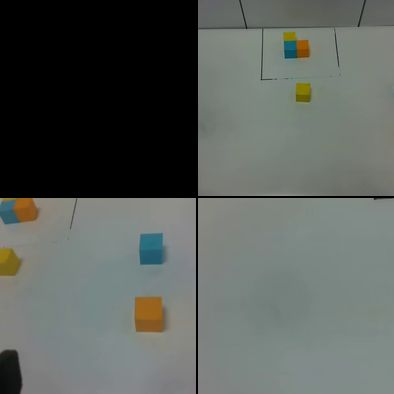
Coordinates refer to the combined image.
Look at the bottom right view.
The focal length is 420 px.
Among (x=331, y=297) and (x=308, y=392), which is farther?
(x=331, y=297)

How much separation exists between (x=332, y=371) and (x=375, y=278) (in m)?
0.12

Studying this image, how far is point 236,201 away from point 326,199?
108 mm

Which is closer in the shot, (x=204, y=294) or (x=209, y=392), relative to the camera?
(x=209, y=392)

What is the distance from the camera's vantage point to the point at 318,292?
0.43 metres

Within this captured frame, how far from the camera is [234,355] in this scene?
0.38 meters

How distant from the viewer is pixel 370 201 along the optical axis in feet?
1.72

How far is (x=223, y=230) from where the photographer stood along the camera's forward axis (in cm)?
47.6

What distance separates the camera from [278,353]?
0.38m

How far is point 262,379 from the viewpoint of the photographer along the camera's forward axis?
1.200ft

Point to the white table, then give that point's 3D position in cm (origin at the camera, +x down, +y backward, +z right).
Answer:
(281, 306), at (1.0, -41.6, -1.4)

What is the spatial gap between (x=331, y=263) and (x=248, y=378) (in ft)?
0.53

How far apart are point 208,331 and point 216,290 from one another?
0.05m

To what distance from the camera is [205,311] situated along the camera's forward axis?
40.7cm

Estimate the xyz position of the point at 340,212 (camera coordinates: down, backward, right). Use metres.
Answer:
(-0.100, -0.509, 0.054)

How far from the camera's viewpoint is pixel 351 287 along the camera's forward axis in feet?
1.43

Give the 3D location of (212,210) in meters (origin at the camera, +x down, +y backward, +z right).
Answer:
(-0.097, -0.495, -0.093)

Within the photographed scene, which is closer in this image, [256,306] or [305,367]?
[305,367]
